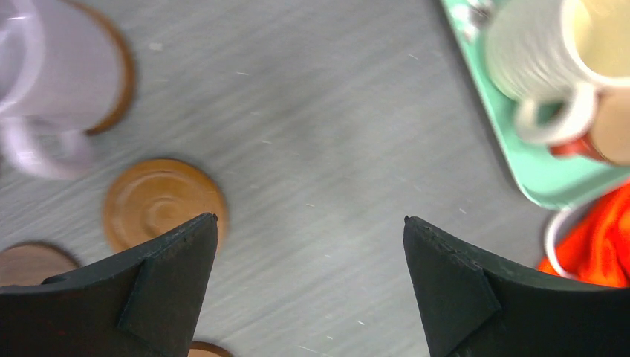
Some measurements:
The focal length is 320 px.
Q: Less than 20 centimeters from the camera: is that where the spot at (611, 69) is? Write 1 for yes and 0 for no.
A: 0
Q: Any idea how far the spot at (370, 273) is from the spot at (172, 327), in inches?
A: 9.4 inches.
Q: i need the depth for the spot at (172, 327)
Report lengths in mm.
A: 102 millimeters.
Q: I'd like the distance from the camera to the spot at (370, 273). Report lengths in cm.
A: 31.4 centimeters.
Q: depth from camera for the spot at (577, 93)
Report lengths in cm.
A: 22.1 centimeters.
